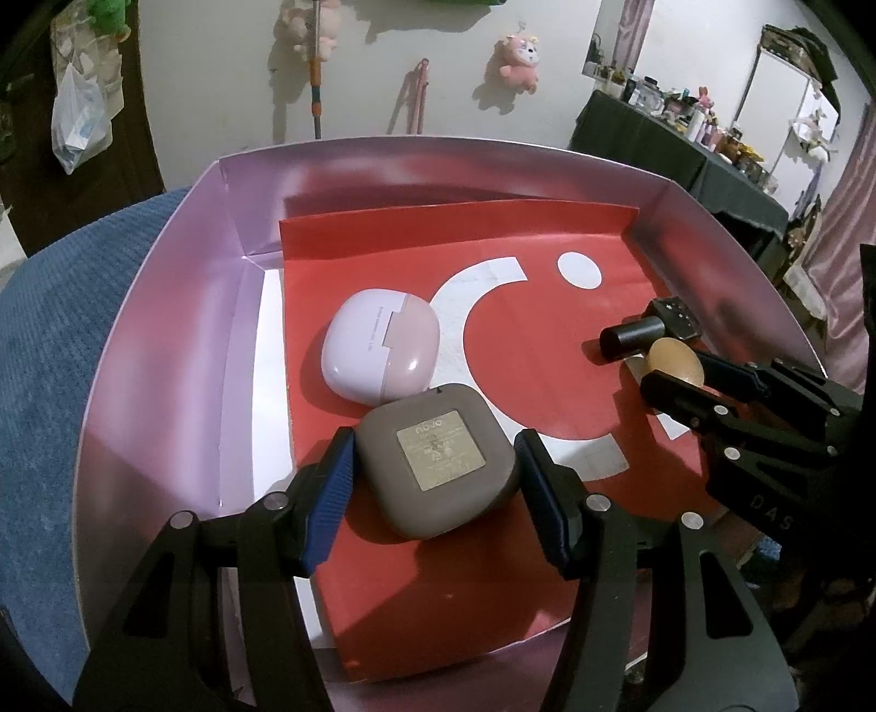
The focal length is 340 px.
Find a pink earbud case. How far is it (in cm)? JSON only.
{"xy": [378, 351], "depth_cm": 12.5}
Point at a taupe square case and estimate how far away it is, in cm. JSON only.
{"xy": [438, 455], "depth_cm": 10.3}
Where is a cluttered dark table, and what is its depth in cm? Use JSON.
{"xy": [685, 148], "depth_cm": 75.5}
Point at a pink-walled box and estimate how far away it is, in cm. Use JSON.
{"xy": [165, 340], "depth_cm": 9.2}
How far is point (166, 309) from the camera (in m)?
0.094
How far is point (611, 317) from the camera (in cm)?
18.6
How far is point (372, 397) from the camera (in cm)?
12.3
